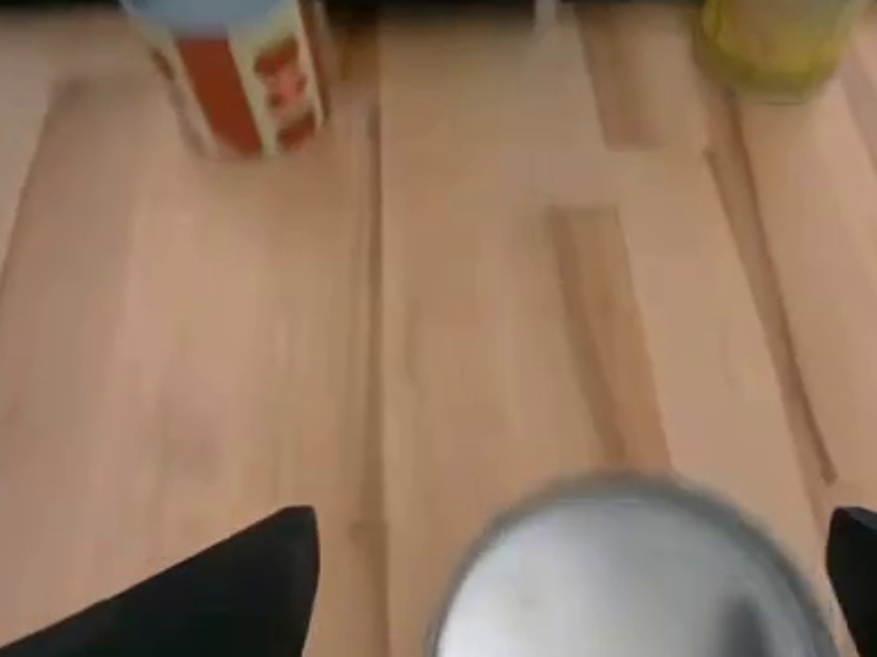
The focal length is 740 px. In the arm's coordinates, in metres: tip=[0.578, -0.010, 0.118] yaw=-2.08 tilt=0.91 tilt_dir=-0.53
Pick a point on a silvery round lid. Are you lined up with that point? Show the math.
Silvery round lid: pixel (632, 642)
Where the gripper would land if lowered straight down: (575, 568)
Error right in the picture ~ 0.009 m
Error up in the picture ~ -0.011 m
Picture right, in the arm's axes = (cos(yaw), sin(yaw)) = (cos(-2.08), sin(-2.08)) = (-0.487, -0.873)
Picture up, in the arm's axes = (-sin(yaw), cos(yaw)) = (0.873, -0.487)
Move = error right * picture right + error up * picture up = 0.009 * (-0.487, -0.873) + (-0.011) * (0.873, -0.487) = (-0.014, -0.002) m
Target = tip + move = (0.578, -0.010) + (-0.014, -0.002) = (0.564, -0.012) m
Distance to move = sqrt((-0.014)**2 + (-0.002)**2) = 0.014 m
Lined up (within 0.02 m)? 0.014 < 0.02, so yes
